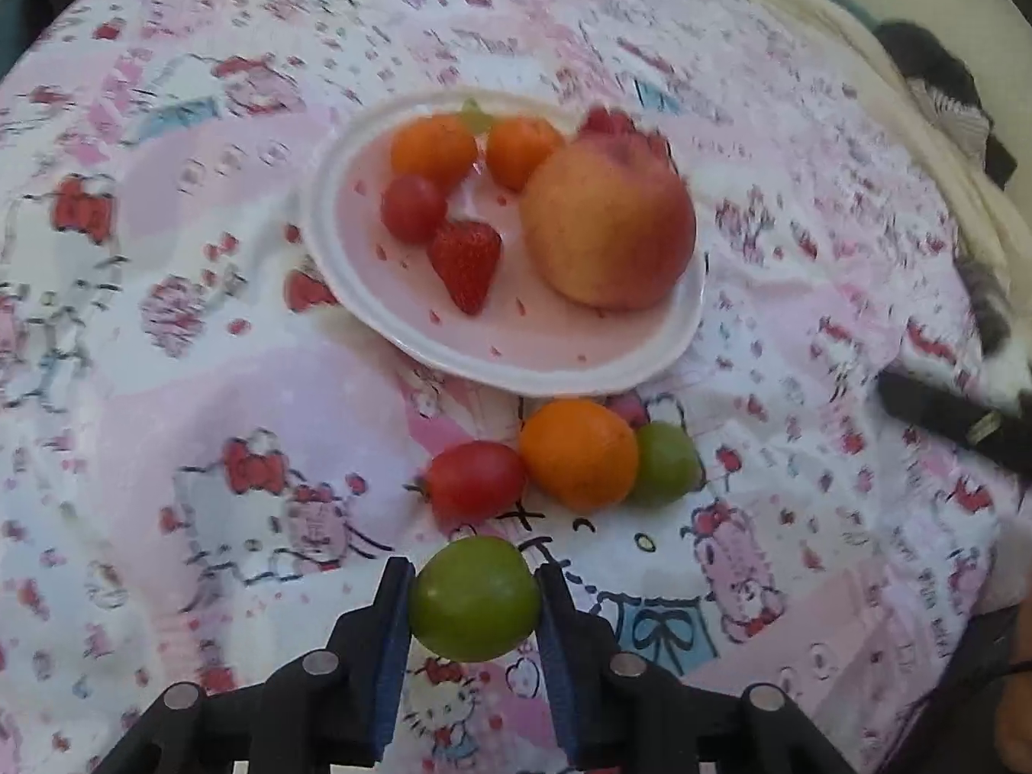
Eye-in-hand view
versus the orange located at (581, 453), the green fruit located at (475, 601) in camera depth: closer
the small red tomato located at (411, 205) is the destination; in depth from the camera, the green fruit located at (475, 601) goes farther
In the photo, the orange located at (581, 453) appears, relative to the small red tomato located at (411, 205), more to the right.
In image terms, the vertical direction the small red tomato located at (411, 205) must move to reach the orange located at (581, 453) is down.
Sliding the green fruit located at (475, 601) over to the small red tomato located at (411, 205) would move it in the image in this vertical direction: up.
